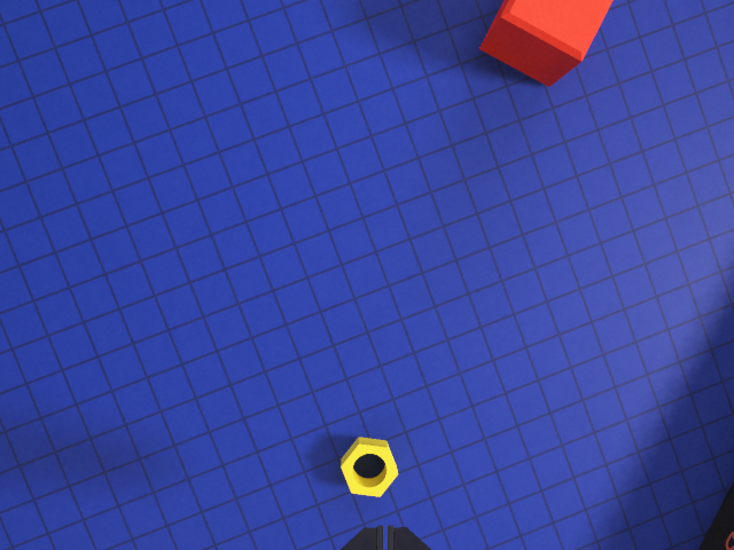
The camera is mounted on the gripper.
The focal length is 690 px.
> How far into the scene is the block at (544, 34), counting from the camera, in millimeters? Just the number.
151
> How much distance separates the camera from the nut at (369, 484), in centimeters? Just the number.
17.7
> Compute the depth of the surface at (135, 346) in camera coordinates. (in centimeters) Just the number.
17.8
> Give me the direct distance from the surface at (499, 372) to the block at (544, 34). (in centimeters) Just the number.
8.5
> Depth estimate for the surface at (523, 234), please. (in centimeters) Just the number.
18.0
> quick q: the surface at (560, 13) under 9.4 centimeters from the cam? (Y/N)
N
